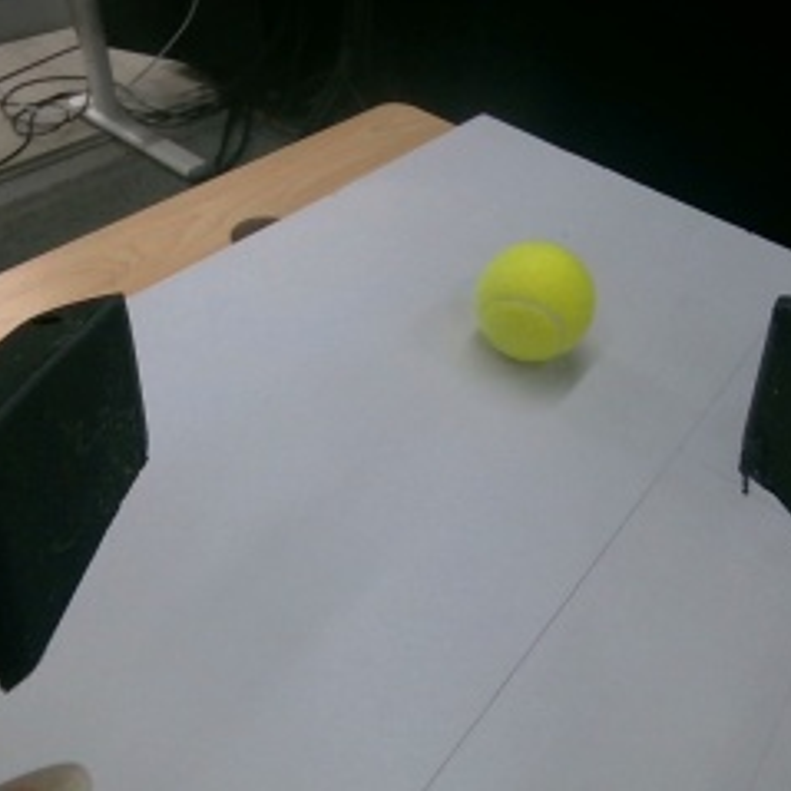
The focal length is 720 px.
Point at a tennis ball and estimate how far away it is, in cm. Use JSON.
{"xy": [534, 296], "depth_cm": 37.8}
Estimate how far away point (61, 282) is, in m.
0.468
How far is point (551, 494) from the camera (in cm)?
35.5
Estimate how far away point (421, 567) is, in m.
0.318
